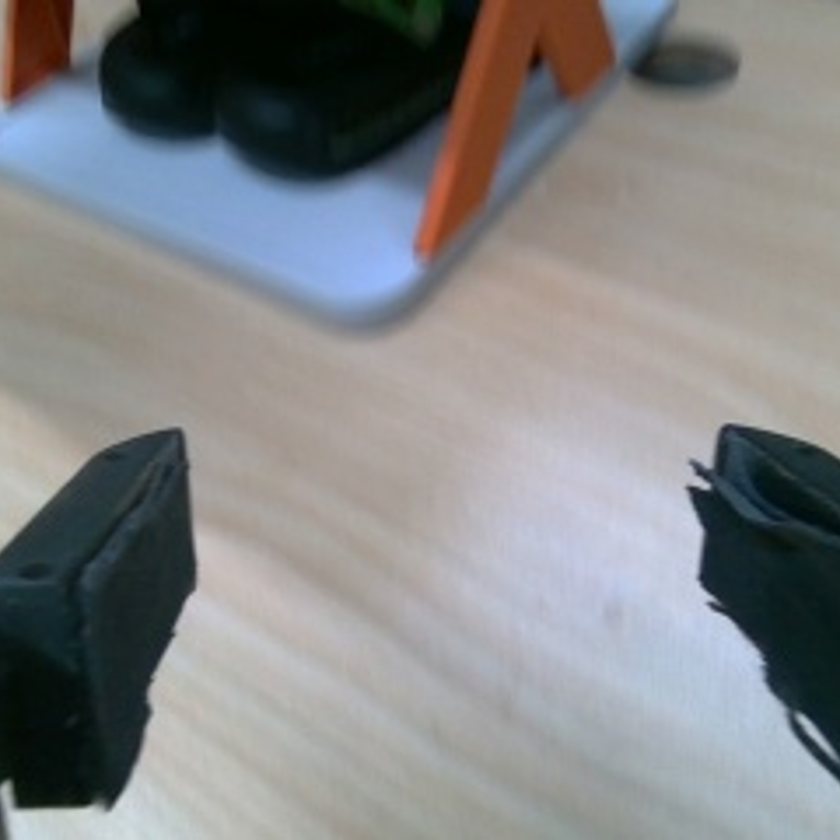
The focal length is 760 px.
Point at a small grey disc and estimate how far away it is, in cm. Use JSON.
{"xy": [687, 64], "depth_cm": 33.2}
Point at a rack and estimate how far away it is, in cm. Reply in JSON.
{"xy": [309, 246], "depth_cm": 27.3}
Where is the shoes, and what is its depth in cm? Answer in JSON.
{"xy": [292, 89], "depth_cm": 28.2}
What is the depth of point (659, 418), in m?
0.225
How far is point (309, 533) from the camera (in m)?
0.216
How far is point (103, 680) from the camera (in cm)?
6.8
